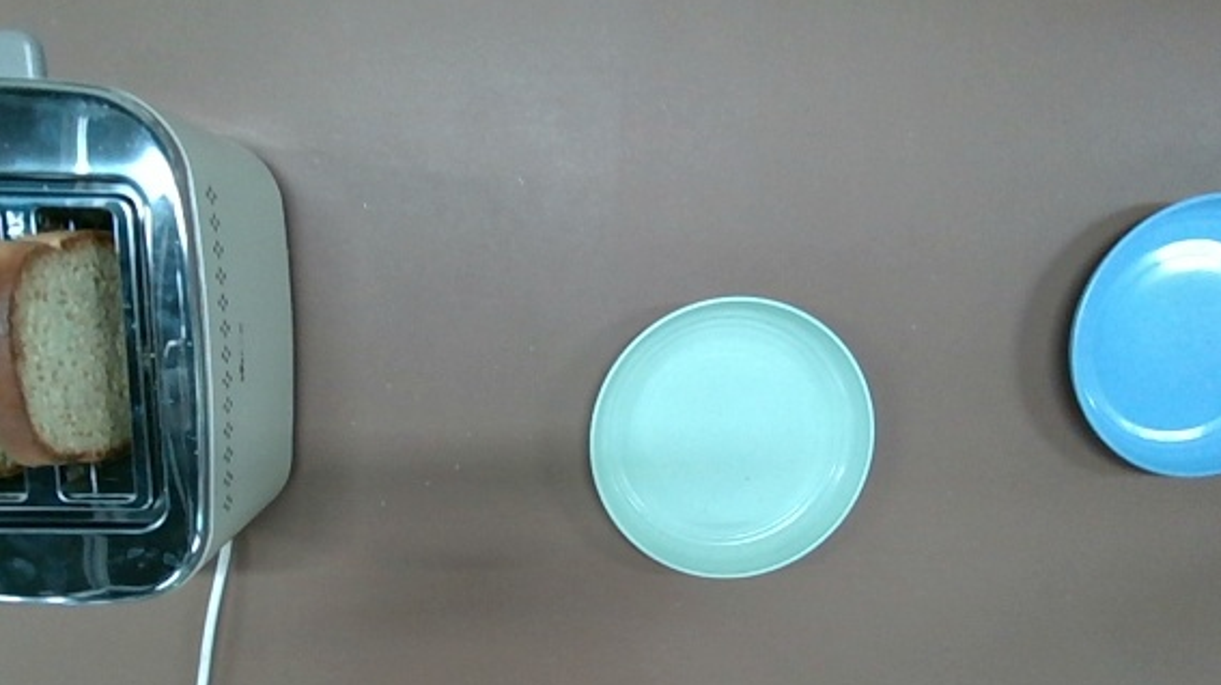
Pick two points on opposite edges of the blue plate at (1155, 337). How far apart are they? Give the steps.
Actual size ≈ 17.9 cm
Edges: (1154, 216), (1154, 470)
Apparent size = 470 − 216 = 254 px
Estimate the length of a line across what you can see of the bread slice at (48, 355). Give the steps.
Actual size ≈ 9.9 cm
Edges: (38, 235), (58, 461)
Apparent size = √((58 − 38)² + (461 − 235)²) = 227 px
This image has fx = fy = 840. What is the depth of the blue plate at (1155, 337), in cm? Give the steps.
Distance = focal length × actual size / apparent size = 840 × 17.9 / 254 = 59.2 cm
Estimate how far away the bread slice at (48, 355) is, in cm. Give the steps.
Distance = focal length × actual size / apparent size = 840 × 9.9 / 227 = 36.6 cm
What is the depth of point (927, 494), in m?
0.613
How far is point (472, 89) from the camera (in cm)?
54.2
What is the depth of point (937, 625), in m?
0.634
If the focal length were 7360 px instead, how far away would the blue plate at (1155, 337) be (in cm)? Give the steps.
Distance = focal length × actual size / apparent size = 7360 × 17.9 / 254 = 518.7 cm
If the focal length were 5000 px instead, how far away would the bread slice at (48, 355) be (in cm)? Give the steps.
Distance = focal length × actual size / apparent size = 5000 × 9.9 / 227 = 218.1 cm
